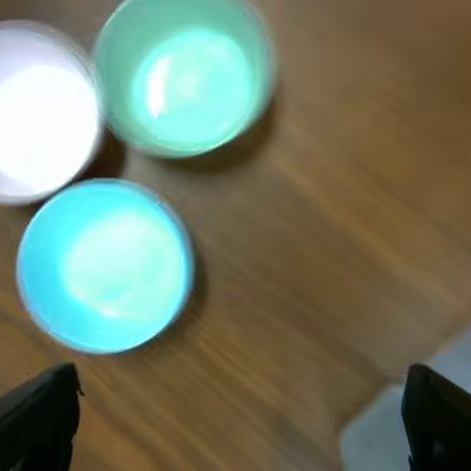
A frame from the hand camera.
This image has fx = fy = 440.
Sweeping your eyes across this photo in one direction, from which side, left or right, should you start so that the green cup at (x=186, y=72) is seen before the light blue cup at (x=103, y=262)?
1) left
2) right
2
If tape were laid horizontally from the left edge of the picture, which would it reach only using more tape, the white-pink cup at (x=14, y=111) or the green cup at (x=186, y=72)?
1) the green cup
2) the white-pink cup
1
Which direction, as seen by the camera, would carry the white-pink cup at (x=14, y=111) away from the light blue cup at (x=103, y=262) rather than toward it: left or right?
1) right
2) left
2
Treated as a south-up map, would the light blue cup at (x=103, y=262) lie to the south of the green cup at (x=186, y=72)?
1) yes
2) no
2
